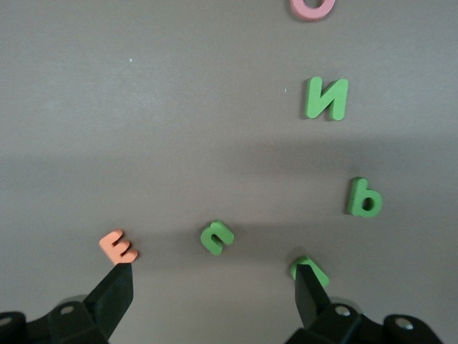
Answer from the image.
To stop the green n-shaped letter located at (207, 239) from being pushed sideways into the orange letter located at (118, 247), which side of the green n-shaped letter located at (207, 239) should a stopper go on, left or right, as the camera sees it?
Left
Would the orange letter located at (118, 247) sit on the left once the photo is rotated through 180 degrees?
No
